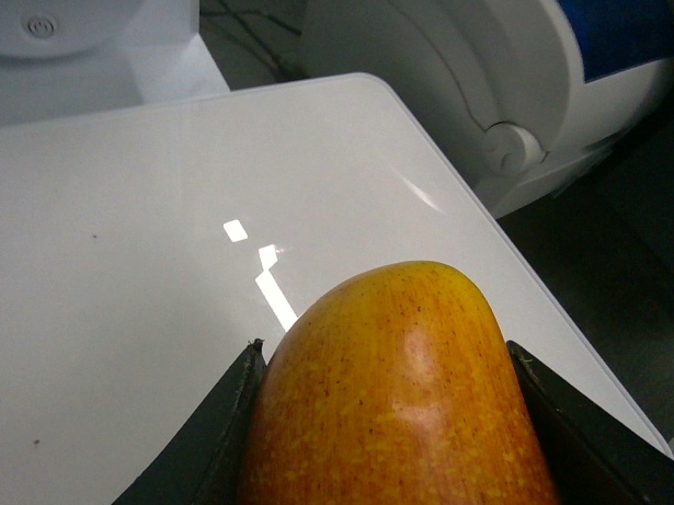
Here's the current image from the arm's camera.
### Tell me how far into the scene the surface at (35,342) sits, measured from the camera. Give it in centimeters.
approximately 17.3 cm

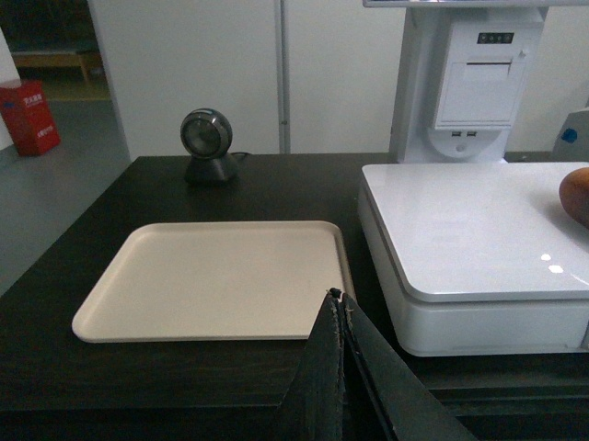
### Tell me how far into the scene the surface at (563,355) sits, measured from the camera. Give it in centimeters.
approximately 35.5 cm

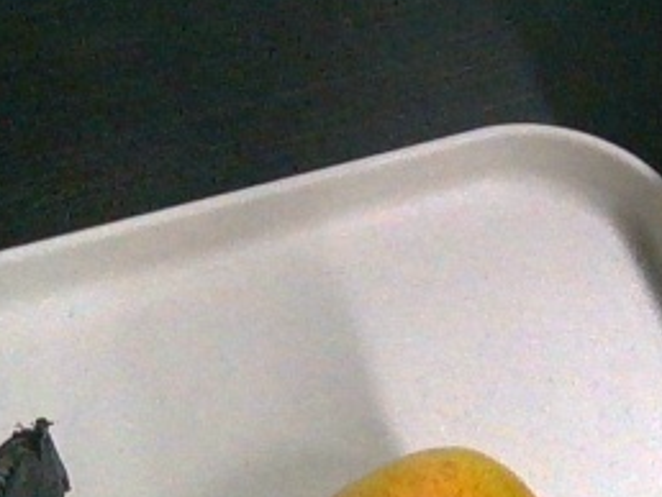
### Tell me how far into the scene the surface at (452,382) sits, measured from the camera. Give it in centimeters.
approximately 19.3 cm

